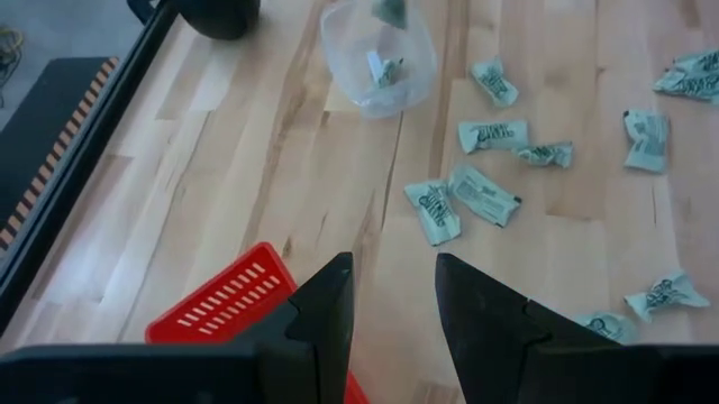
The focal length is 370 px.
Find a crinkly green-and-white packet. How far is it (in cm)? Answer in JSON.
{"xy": [672, 291], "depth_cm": 24.7}
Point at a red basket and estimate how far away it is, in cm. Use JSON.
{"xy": [251, 287], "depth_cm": 29.6}
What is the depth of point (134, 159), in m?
0.42
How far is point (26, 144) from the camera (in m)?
1.84
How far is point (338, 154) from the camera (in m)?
0.36
